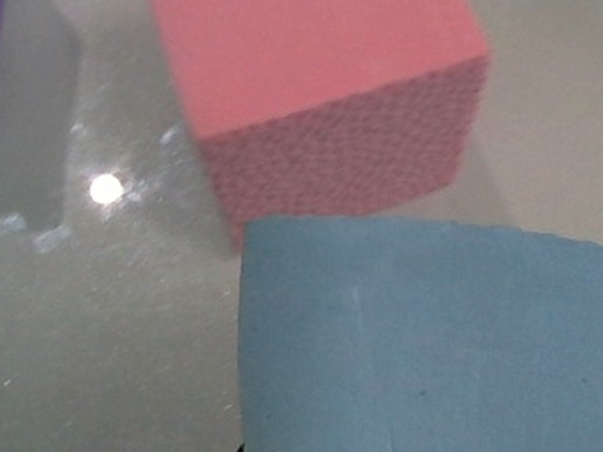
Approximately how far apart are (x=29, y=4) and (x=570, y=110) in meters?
0.161

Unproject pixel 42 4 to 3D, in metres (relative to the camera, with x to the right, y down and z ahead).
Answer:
(-0.076, -0.065, 0.229)

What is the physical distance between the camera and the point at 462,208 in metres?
0.199

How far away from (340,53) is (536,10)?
108 millimetres

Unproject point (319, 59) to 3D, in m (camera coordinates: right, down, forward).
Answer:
(0.004, -0.031, 0.141)

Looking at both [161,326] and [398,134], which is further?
[161,326]

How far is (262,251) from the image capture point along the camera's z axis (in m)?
0.083

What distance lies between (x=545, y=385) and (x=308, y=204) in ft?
0.348

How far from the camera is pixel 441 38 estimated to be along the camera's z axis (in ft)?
0.466

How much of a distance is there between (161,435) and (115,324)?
3.0cm

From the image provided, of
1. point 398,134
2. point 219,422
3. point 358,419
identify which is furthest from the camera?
point 219,422

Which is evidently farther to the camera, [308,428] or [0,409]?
[0,409]

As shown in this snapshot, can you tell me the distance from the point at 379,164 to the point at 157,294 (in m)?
0.067

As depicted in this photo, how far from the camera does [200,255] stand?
0.645ft

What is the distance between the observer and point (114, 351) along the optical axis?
0.617ft

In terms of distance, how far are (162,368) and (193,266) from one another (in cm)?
2.7

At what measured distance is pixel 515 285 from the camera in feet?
0.253

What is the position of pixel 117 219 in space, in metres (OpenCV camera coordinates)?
(-0.048, -0.002, 0.202)

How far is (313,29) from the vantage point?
144mm

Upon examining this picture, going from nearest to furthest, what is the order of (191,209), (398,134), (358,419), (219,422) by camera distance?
(358,419) < (398,134) < (219,422) < (191,209)

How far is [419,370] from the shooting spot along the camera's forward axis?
75mm

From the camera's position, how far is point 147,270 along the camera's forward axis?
0.196 metres

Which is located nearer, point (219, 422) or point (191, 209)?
point (219, 422)
